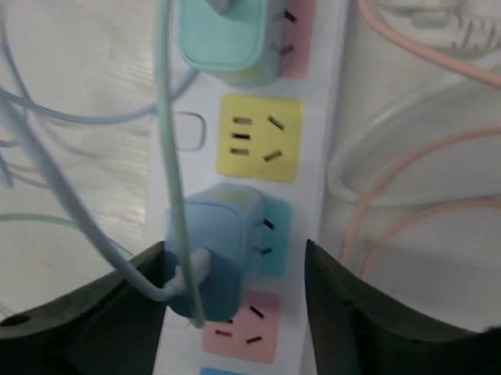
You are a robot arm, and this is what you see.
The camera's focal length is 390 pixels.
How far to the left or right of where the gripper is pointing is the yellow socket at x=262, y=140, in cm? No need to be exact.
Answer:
right by 1
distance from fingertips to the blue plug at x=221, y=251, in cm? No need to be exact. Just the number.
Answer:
2
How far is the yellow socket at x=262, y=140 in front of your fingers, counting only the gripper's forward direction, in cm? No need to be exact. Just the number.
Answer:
5
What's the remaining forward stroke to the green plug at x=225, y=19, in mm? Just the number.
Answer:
48
